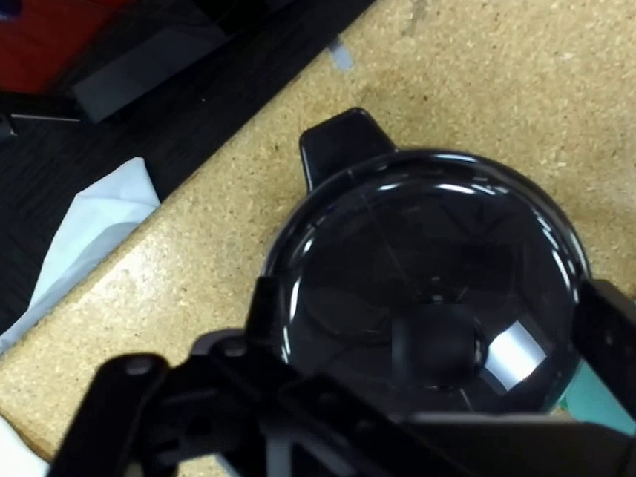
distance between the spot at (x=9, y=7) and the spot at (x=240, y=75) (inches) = 25
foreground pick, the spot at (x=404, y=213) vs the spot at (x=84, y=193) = spot at (x=404, y=213)
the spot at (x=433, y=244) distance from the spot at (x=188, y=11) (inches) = 36
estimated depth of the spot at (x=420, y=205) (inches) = 7
